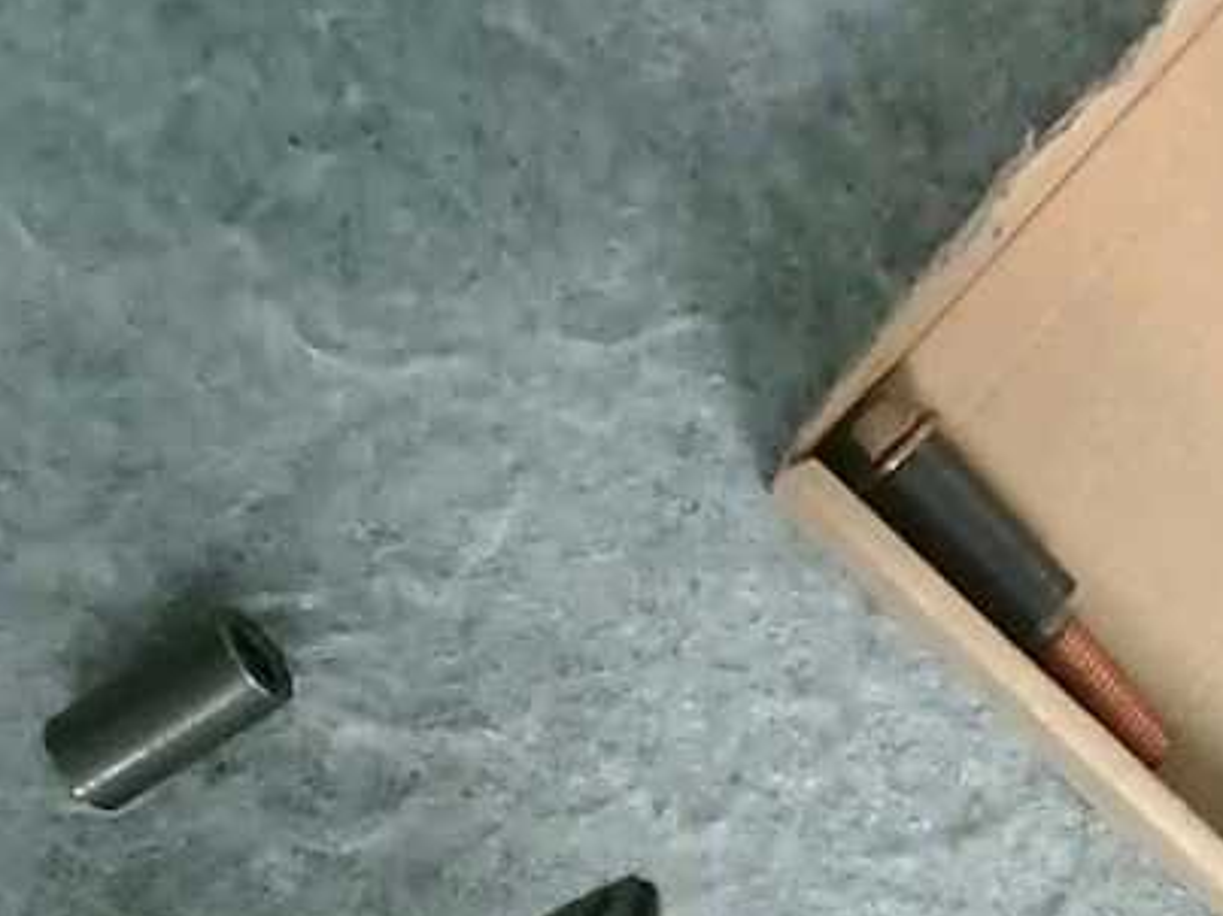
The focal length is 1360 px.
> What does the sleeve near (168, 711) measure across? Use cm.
1.9 cm
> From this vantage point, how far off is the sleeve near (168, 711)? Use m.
0.211 m
